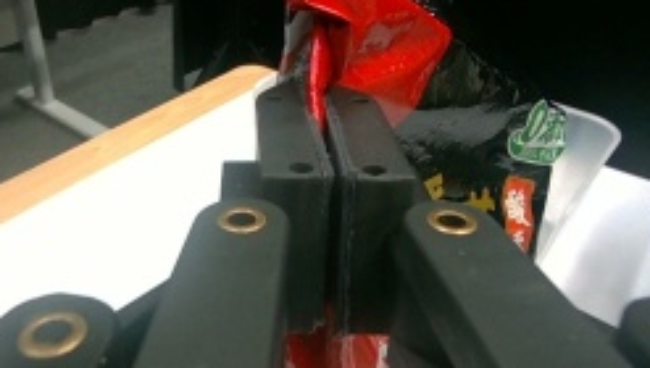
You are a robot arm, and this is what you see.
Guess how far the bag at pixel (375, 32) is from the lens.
12.5 centimeters

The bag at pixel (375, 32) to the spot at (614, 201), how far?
43.8 centimeters

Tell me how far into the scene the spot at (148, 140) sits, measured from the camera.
54.2 centimeters

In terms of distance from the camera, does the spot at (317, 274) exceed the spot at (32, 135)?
no

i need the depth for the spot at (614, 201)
49.6 centimeters

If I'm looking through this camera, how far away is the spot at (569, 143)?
42.0 centimeters

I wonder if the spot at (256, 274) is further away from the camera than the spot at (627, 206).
no

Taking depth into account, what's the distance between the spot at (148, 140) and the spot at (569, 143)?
36.5 centimeters

